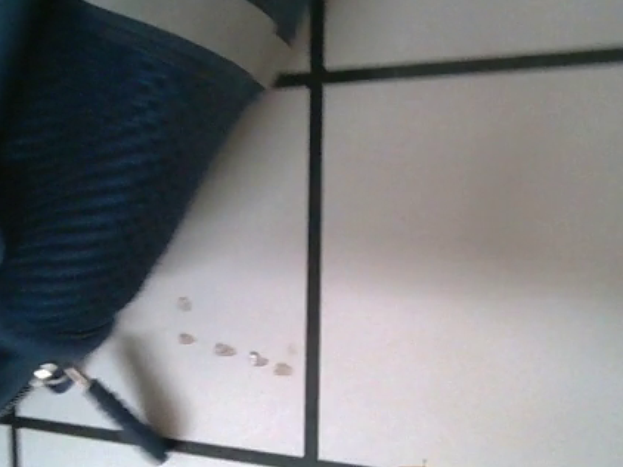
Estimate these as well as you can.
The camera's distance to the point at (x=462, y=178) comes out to 5.6 inches.
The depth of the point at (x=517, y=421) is 5.4 inches.
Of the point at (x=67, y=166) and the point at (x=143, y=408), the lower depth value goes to the point at (x=67, y=166).
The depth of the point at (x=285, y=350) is 6.0 inches.
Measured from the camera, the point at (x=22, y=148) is 4.6 inches away.
